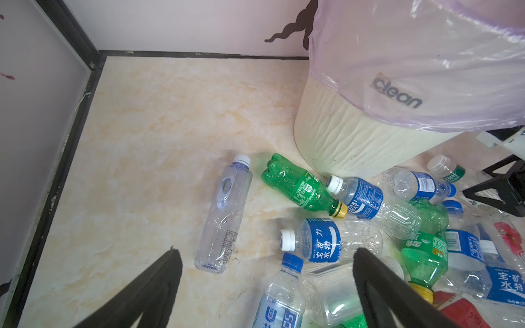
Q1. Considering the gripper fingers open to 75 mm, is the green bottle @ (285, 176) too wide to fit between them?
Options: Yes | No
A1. No

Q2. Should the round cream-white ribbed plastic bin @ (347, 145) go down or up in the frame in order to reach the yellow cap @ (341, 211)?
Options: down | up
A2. down

